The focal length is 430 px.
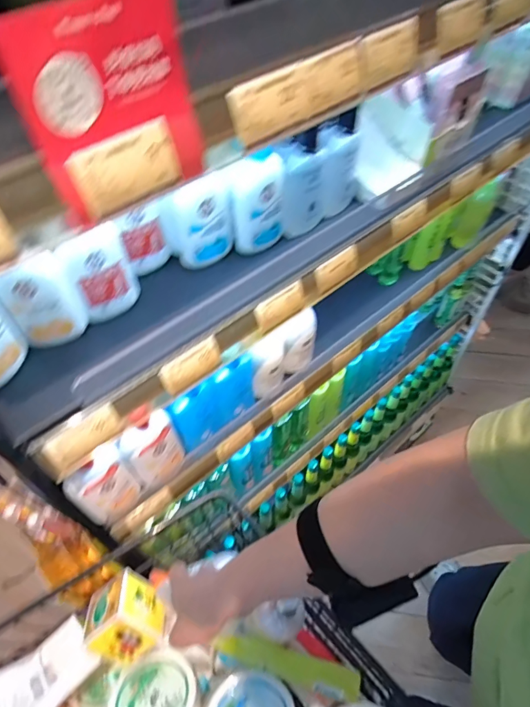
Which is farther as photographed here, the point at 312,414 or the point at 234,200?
the point at 312,414

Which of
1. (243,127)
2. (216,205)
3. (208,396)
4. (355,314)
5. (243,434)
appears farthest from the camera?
(355,314)

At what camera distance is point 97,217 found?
0.938 ft

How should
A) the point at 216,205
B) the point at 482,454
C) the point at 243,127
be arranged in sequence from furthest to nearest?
the point at 216,205
the point at 243,127
the point at 482,454

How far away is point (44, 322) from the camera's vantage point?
41.1 centimetres

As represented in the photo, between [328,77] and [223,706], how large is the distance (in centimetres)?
58.7

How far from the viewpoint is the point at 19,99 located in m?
0.236

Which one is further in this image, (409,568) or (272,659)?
(272,659)

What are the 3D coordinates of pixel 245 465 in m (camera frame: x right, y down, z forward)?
(-0.036, 0.213, 0.776)

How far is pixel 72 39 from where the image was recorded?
240 mm

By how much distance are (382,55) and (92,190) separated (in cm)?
27.8

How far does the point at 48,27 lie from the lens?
0.757 feet

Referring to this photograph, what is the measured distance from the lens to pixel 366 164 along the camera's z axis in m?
0.639

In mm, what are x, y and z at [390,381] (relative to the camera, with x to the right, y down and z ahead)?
(314, 76, 1065)

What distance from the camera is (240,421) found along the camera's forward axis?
2.022 ft

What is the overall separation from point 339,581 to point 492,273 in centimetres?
105.6

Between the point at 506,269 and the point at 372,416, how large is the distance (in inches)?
19.68

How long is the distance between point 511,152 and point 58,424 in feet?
2.512

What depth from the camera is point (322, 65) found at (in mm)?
355

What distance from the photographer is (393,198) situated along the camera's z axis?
564mm

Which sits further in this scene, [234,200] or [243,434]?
[243,434]

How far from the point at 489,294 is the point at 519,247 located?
16.7cm

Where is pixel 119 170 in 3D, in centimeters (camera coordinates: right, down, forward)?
(-8.9, -10.9, 28.3)
